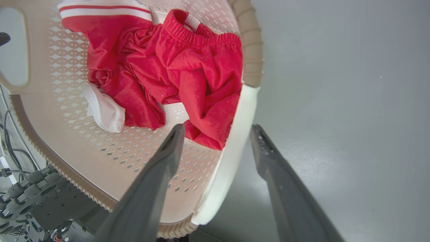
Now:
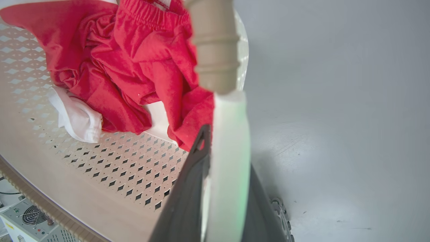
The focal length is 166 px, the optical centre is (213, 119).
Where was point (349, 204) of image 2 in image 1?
out of view
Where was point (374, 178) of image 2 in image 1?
out of view
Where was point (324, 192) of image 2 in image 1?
out of view
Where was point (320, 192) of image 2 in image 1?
out of view
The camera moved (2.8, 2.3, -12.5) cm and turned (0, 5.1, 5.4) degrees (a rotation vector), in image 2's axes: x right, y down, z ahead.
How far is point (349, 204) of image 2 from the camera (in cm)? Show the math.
Match in image 1: out of view, so can't triangulate
Depth ≈ 32.9 cm
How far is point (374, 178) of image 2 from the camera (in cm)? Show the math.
Match in image 1: out of view, so can't triangulate
Depth ≈ 29.5 cm
